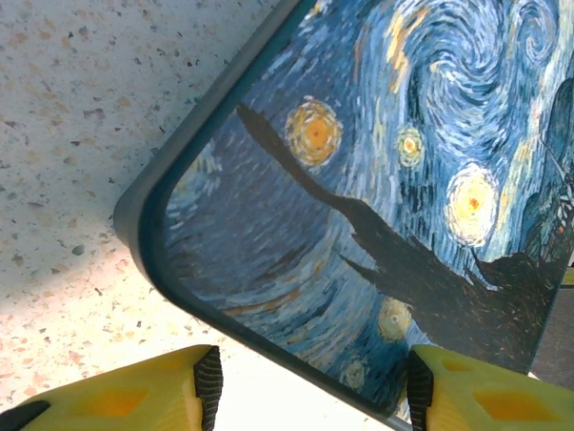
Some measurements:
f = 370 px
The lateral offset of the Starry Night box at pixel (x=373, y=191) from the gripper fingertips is 1.4 centimeters right.
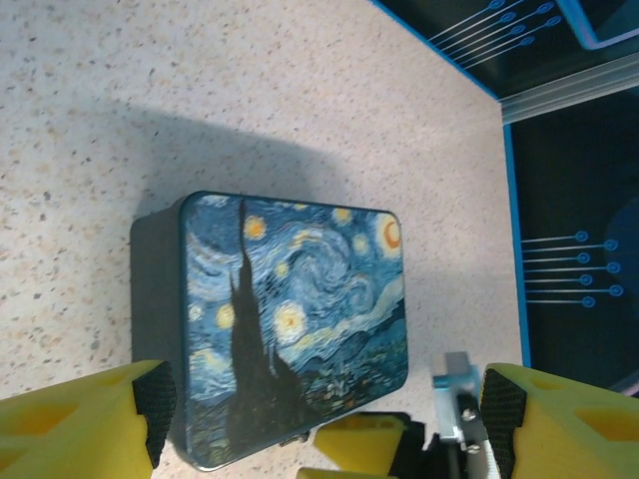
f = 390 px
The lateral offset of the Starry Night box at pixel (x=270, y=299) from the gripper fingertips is 2.9 centimeters left.
